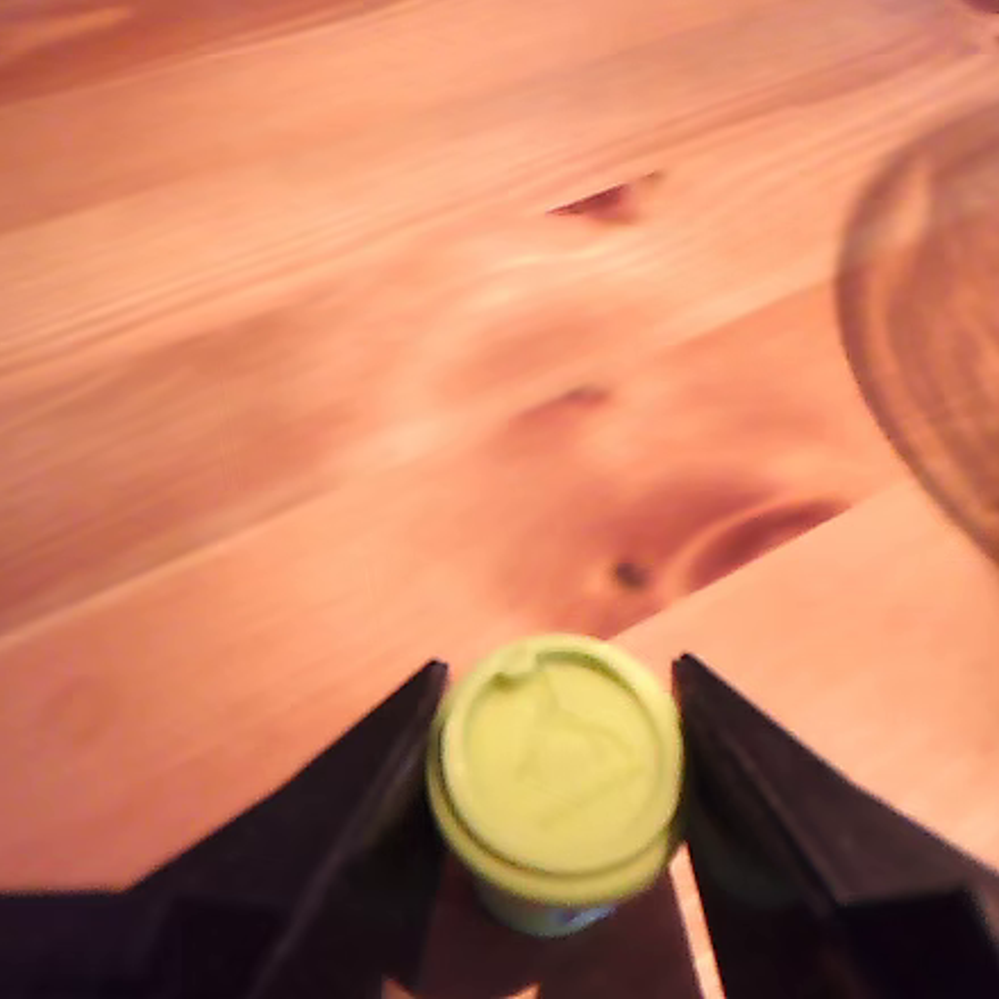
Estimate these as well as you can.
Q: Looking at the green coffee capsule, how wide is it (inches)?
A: about 1.1 inches
